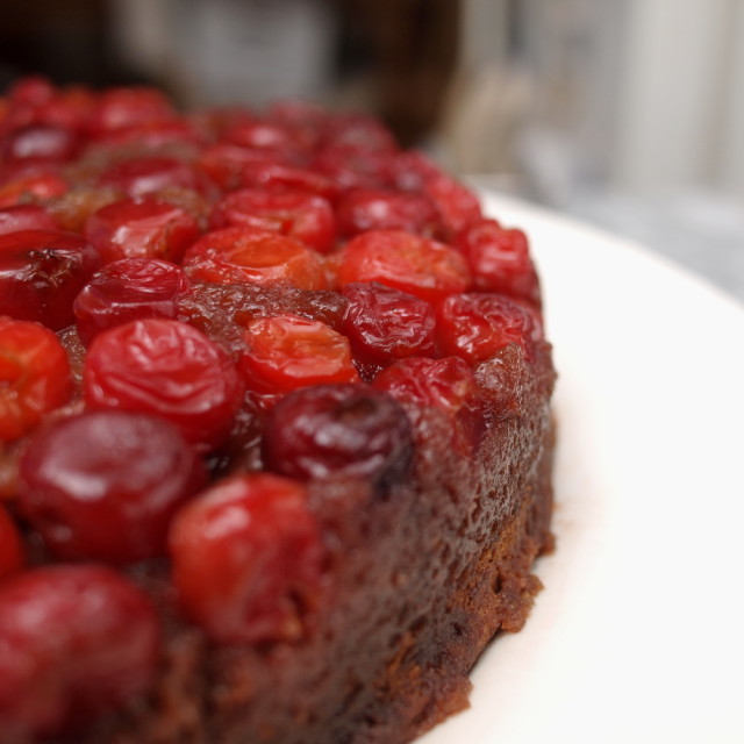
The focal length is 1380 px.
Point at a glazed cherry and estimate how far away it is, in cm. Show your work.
Position in the image: (107, 485)
Endpoints: (21, 503), (202, 464)
Size in pixels = √((202 − 21)² + (503 − 464)²) = 185 px
Real size ≈ 1.7 cm
Depth = focal length × real size / size in pixels = 1380 × 1.7 / 185 = 12.7 cm
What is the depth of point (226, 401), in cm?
13.9
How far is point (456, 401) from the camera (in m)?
0.149
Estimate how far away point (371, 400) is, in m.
0.137
